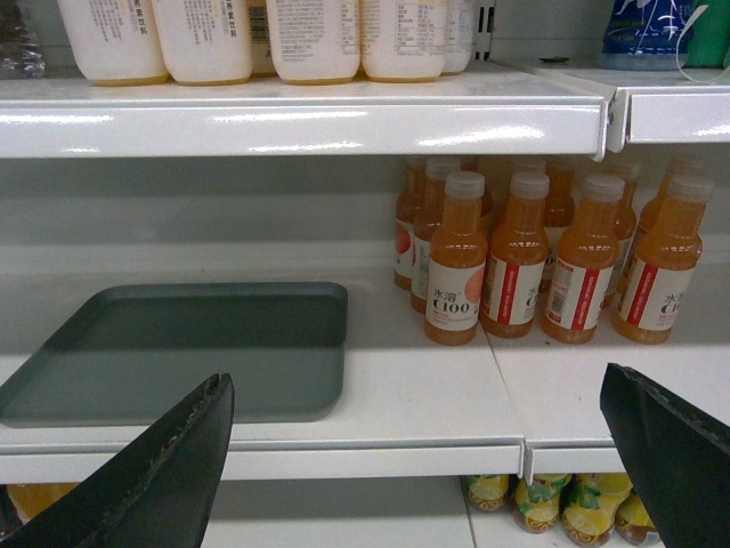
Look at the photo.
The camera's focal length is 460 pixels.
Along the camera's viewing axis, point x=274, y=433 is 42 centimetres out.
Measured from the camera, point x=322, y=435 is 42 centimetres away.
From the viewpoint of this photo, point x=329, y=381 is 48 centimetres away.
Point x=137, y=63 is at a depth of 33 centimetres.
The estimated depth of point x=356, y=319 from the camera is 58 centimetres.
